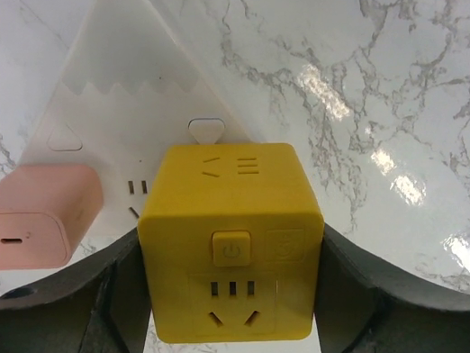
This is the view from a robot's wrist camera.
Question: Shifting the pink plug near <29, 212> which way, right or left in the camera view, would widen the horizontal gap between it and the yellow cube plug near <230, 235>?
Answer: left

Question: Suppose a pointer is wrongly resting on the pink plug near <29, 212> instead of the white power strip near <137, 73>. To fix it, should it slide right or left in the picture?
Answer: right

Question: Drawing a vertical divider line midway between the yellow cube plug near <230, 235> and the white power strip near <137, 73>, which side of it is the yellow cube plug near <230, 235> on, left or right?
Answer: right

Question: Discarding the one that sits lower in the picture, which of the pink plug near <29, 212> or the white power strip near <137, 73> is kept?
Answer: the white power strip

